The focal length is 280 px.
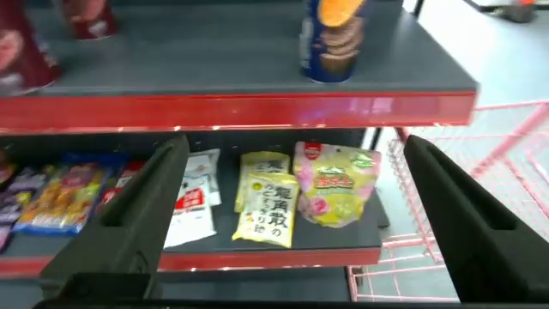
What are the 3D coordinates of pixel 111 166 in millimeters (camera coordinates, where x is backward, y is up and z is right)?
(-748, -32, -429)

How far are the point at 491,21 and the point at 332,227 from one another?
3.298 m

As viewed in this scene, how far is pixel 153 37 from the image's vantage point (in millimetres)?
424

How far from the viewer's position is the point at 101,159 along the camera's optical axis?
2.495 feet

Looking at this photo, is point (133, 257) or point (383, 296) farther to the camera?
point (383, 296)

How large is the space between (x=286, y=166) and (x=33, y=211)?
61.4 centimetres

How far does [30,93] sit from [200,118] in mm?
192

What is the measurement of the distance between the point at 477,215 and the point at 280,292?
964 millimetres

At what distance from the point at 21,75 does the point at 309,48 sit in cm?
31.4

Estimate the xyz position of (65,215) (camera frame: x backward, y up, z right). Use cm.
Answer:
(-64.7, -14.1, -47.8)

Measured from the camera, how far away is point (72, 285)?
0.198 feet

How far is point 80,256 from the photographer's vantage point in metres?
0.067

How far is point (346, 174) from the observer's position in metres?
0.566

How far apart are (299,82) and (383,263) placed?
973 mm

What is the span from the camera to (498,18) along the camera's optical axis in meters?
2.806

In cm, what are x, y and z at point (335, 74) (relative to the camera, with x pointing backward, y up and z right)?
(-30.7, 8.8, 6.9)

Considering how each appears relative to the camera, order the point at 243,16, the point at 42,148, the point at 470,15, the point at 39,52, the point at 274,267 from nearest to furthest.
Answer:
the point at 39,52 → the point at 243,16 → the point at 274,267 → the point at 42,148 → the point at 470,15

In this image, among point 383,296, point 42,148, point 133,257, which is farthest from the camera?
point 383,296

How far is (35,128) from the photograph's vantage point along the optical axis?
32.7 cm

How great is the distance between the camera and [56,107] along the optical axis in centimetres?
31.8

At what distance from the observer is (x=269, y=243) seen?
0.623m

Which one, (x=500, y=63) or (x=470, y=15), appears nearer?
(x=500, y=63)

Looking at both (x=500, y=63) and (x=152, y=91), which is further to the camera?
(x=500, y=63)
